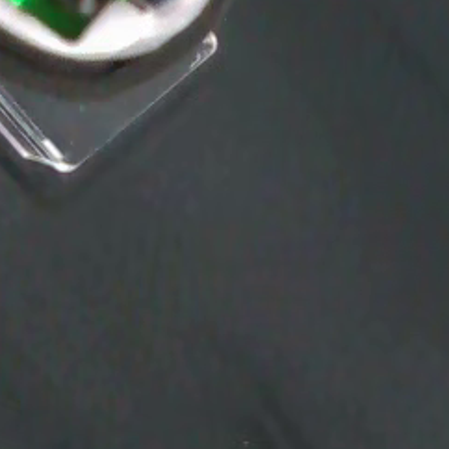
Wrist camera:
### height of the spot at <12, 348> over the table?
About 0.0 centimetres

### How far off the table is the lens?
About 29.8 centimetres

